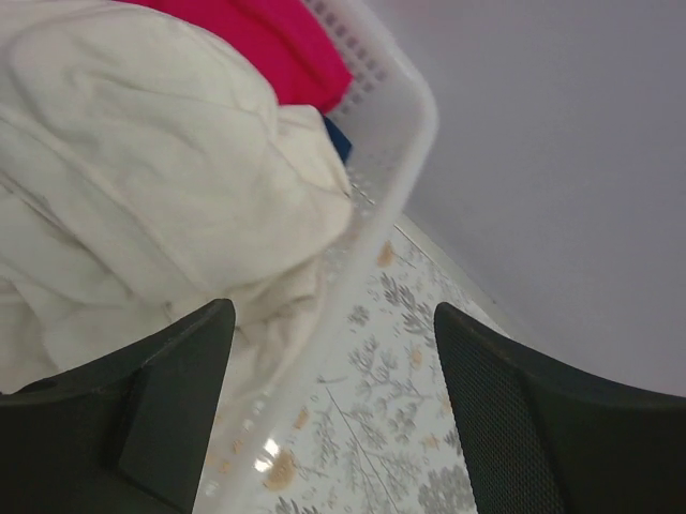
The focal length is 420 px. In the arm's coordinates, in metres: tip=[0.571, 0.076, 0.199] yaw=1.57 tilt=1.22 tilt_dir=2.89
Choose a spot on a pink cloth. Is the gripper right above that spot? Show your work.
Pink cloth: pixel (277, 34)
Going straight down, the gripper lands at: (190, 341)
Offset right in the image ≈ 0.006 m
Offset up in the image ≈ 0.182 m
Image right, in the arm's axes = (cos(yaw), sin(yaw)) = (cos(1.57), sin(1.57)) = (0.001, 1.000)
Image up, in the arm's axes = (-sin(yaw), cos(yaw)) = (-1.000, 0.001)
Move = offset right · image right + offset up · image up = 0.006 · (0.001, 1.000) + 0.182 · (-1.000, 0.001) = (-0.182, 0.006) m
Target = tip + move = (0.571, 0.076) + (-0.182, 0.006) = (0.389, 0.082) m
Distance to move = √((-0.182)² + 0.006²) = 0.182 m
Lined up (within 0.02 m)? 0.182 ≥ 0.02, so no
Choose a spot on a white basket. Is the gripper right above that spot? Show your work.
White basket: pixel (387, 115)
Going straight down, the gripper lands at: (190, 341)
Offset right in the image ≈ 0.107 m
Offset up in the image ≈ 0.170 m
Image right, in the arm's axes = (cos(yaw), sin(yaw)) = (cos(1.57), sin(1.57)) = (0.001, 1.000)
Image up, in the arm's axes = (-sin(yaw), cos(yaw)) = (-1.000, 0.001)
Move = offset right · image right + offset up · image up = 0.107 · (0.001, 1.000) + 0.170 · (-1.000, 0.001) = (-0.170, 0.107) m
Target = tip + move = (0.571, 0.076) + (-0.170, 0.107) = (0.401, 0.183) m
Distance to move = √((-0.170)² + 0.107²) = 0.201 m
Lined up (within 0.02 m)? 0.201 ≥ 0.02, so no
